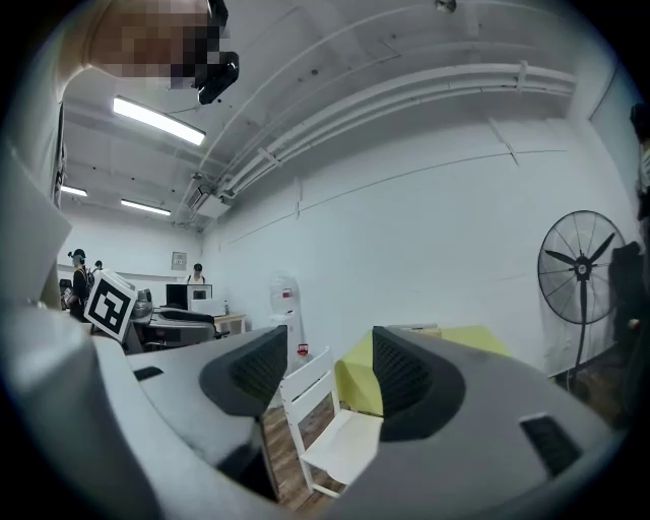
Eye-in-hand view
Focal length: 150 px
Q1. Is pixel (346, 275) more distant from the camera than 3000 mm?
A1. no

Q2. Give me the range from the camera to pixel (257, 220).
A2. Around 272.6 cm.

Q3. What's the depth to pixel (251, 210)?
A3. Its depth is about 292.0 cm.

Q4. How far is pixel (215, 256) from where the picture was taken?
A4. 381.4 cm.

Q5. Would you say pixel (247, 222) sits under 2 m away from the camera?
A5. no

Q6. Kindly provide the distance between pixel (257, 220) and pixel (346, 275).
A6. 207.9 cm

